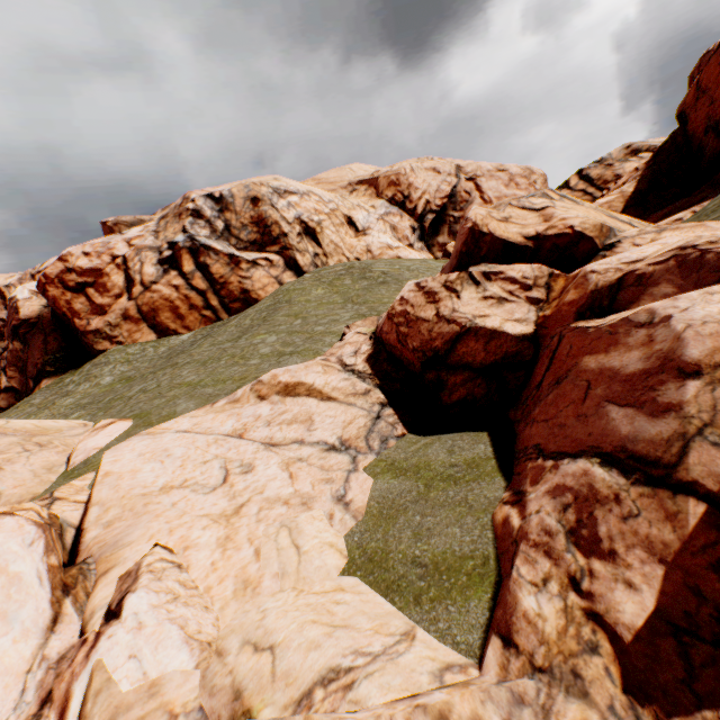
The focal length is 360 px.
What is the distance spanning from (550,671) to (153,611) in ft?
18.3

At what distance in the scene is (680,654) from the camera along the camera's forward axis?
3.58m

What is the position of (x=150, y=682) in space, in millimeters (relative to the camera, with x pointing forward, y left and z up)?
(4965, 2894, -4445)

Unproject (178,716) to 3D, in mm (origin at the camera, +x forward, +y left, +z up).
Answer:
(4625, 2334, -4574)

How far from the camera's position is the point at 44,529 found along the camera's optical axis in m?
6.17

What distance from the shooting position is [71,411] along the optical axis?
24156 mm

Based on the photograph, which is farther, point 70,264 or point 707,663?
point 70,264

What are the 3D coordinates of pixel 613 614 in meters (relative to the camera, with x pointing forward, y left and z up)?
(4.08, -2.88, -2.89)

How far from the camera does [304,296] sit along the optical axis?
30.0 m

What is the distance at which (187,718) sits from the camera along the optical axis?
4.61 metres

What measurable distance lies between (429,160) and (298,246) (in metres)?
33.7

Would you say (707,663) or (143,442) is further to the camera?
(143,442)

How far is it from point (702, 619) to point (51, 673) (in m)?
8.20

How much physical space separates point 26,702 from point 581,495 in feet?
27.1

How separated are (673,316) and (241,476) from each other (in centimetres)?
974

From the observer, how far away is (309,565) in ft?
23.6

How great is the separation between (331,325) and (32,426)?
1544 cm

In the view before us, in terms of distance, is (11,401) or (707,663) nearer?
(707,663)

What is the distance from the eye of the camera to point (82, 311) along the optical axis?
3662 centimetres

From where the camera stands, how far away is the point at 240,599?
642 cm

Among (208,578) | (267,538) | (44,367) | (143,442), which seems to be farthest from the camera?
(44,367)

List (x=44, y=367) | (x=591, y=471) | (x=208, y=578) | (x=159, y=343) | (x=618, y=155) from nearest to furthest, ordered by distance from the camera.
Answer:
(x=591, y=471), (x=208, y=578), (x=159, y=343), (x=44, y=367), (x=618, y=155)

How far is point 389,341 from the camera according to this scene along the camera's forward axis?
1354 centimetres
